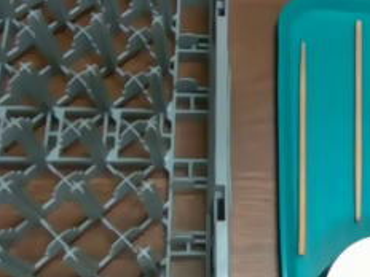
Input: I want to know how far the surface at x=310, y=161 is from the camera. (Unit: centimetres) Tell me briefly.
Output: Relative to the camera, the surface at x=310, y=161 sits at a depth of 51.2 cm.
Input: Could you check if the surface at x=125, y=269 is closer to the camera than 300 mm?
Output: no
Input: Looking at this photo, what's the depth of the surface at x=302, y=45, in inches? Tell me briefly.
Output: In camera coordinates, the surface at x=302, y=45 has a depth of 22.3 in.
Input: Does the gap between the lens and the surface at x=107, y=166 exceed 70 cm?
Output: no
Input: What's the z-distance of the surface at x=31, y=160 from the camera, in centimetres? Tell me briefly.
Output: The estimated depth of the surface at x=31, y=160 from the camera is 50.7 cm.
